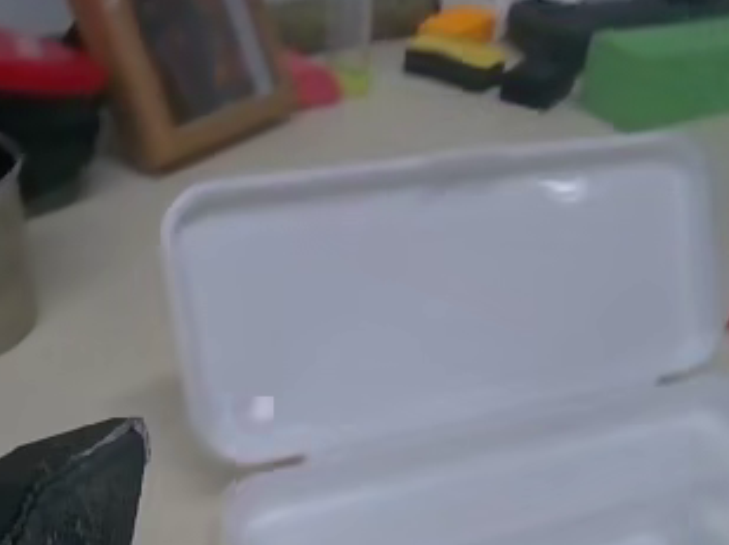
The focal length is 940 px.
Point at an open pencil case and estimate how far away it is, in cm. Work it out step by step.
Pixel: (458, 456)
Endpoints: (243, 471), (709, 358)
Size in pixels = √((709 − 243)² + (471 − 358)²) = 480 px
Physical size ≈ 18.3 cm
Depth = focal length × physical size ÷ size in pixels = 940 × 18.3 ÷ 480 = 35.8 cm
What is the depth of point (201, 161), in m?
0.55
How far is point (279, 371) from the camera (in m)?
0.31
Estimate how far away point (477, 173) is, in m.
0.32
